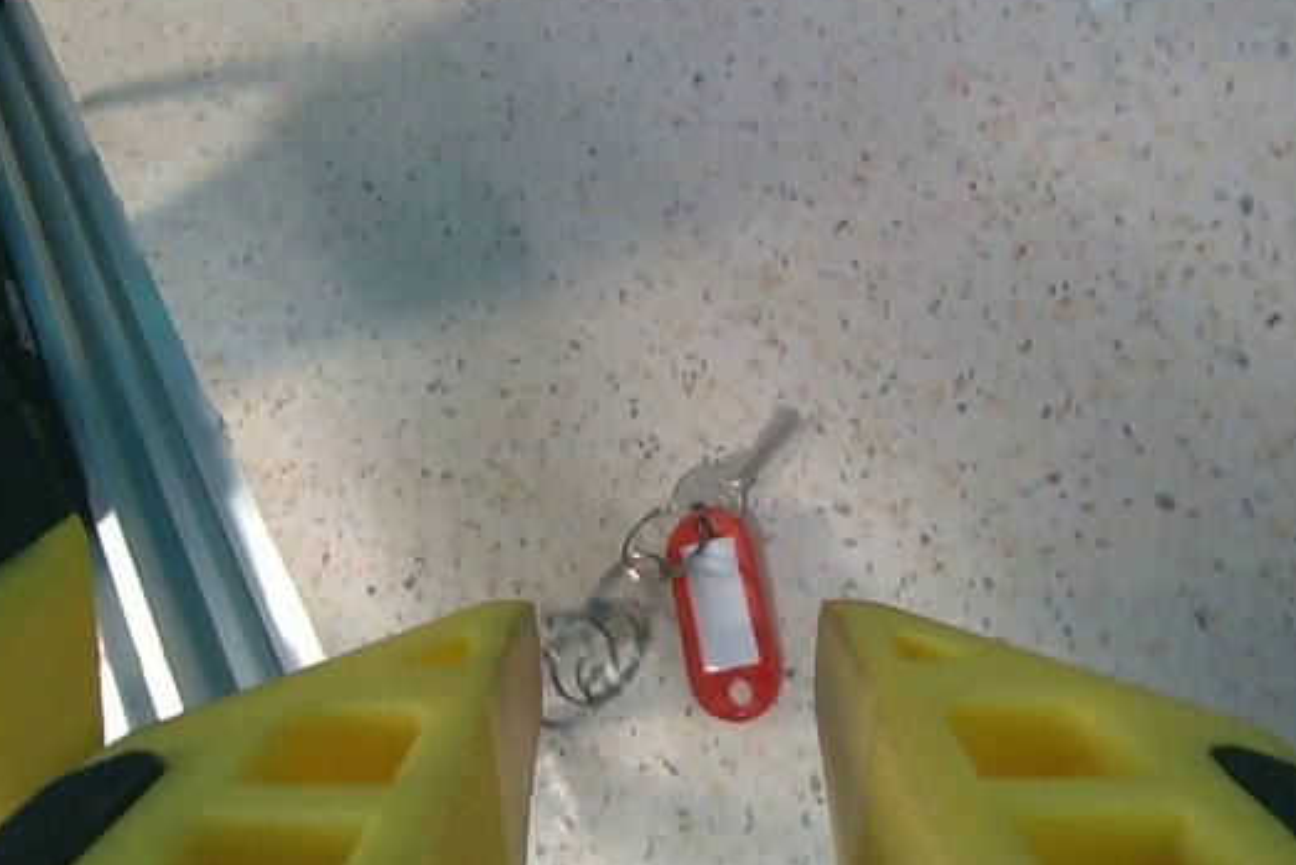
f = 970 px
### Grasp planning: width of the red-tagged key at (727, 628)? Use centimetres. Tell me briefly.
The red-tagged key at (727, 628) is approximately 2.2 cm in width.

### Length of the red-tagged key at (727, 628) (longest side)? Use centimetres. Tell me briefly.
The estimated length of the red-tagged key at (727, 628) is 4.8 cm.

